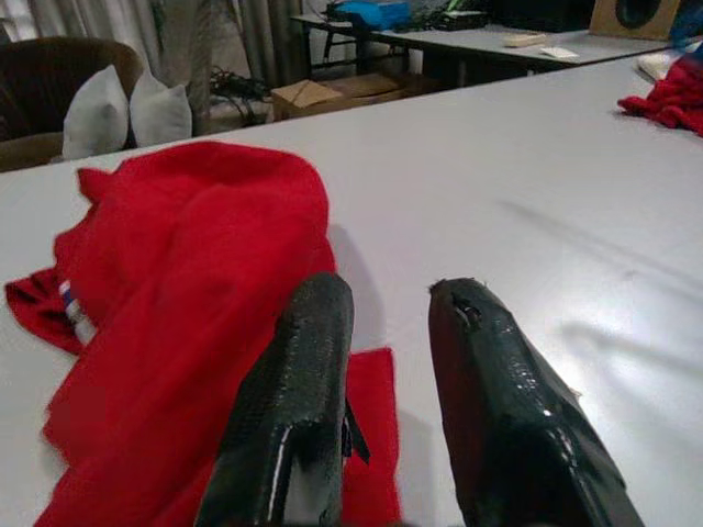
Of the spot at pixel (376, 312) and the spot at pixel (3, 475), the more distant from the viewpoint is the spot at pixel (376, 312).
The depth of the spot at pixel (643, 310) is 9.4in.
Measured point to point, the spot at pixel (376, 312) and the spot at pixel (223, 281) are 4.0in apart.
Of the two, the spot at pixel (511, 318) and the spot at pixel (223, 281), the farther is the spot at pixel (223, 281).
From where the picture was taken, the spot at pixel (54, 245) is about 11.8in away.
